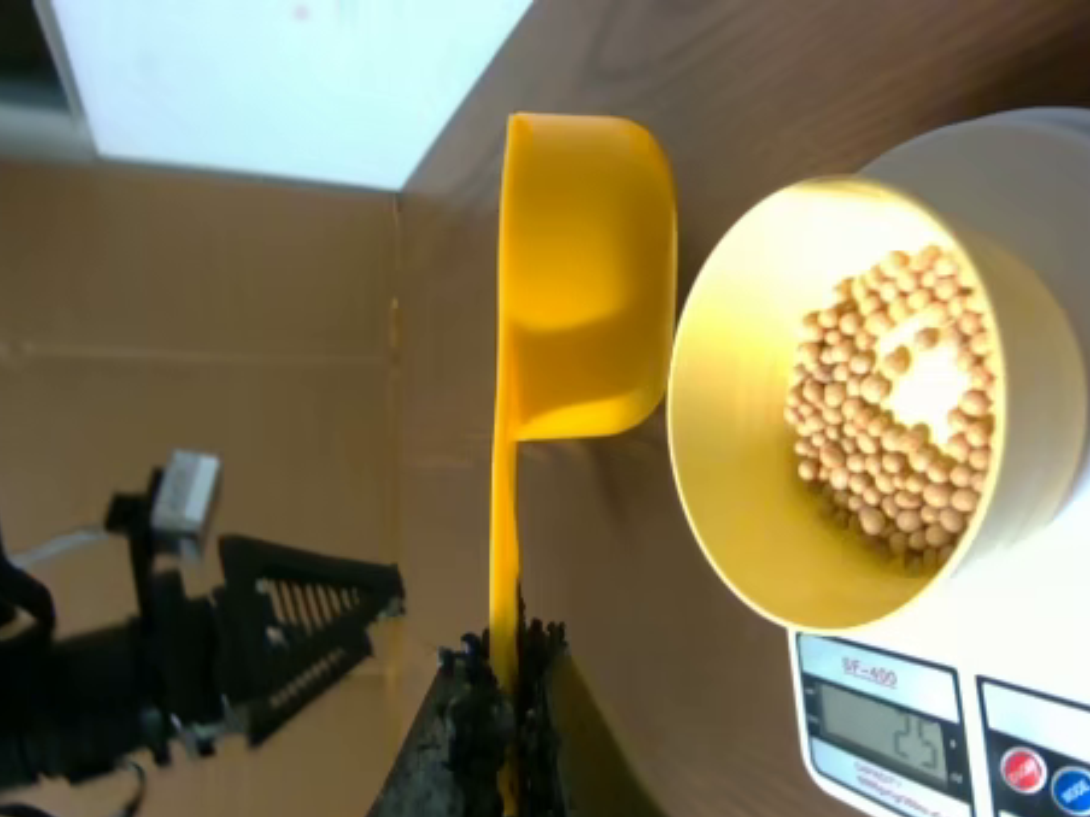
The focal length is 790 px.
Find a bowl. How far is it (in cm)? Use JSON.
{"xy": [828, 225], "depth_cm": 21.5}
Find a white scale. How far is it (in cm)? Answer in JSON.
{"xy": [1033, 719], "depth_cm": 20.9}
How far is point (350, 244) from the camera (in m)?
0.976
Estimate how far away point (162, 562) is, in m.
0.371
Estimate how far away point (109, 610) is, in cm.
81.1
